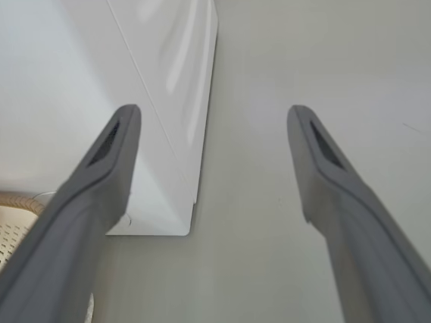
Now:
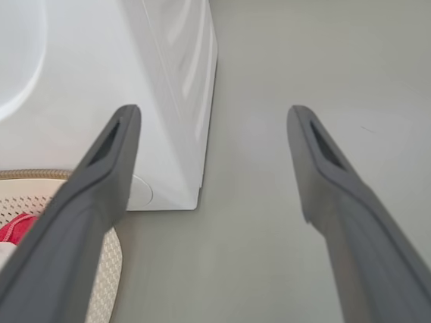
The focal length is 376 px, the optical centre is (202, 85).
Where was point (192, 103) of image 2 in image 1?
[182, 96]
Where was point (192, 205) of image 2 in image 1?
[182, 229]
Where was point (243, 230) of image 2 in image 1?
[249, 262]
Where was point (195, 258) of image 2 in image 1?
[186, 299]
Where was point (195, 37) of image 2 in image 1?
[184, 9]
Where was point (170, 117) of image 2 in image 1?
[145, 124]
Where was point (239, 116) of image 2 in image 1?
[243, 106]
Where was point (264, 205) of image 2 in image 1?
[276, 227]
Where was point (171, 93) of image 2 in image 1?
[146, 90]
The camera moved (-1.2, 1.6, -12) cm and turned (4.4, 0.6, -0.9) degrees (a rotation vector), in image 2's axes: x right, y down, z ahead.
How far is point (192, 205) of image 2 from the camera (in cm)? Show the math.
Match in image 1: (182, 229)
Lens distortion: small
Without the rotation = (182, 229) rotated by (-4.4, -0.6, 0.9) degrees = (175, 263)
Parallax in y = 263 − 205 = 58 px
Pixels from centre = 263 − 85 = 178 px
Depth = (focal length × move down − pixels from centre × move ahead) / parallax = (376 × 1.6 − 178 × (-12)) / 58 = (601.6 − (-2136)) / 58 = 2737.6 / 58 = 47.2 cm
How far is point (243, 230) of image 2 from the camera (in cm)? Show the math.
Match in image 1: (249, 262)
Lens distortion: small
Without the rotation = (249, 262) rotated by (-4.4, -0.6, 0.9) degrees = (244, 299)
Parallax in y = 299 − 230 = 69 px
Pixels from centre = 299 − 85 = 214 px
Depth = (focal length × move down − pixels from centre × move ahead) / parallax = (376 × 1.6 − 214 × (-12)) / 69 = (601.6 − (-2568)) / 69 = 3169.6 / 69 = 45.9 cm
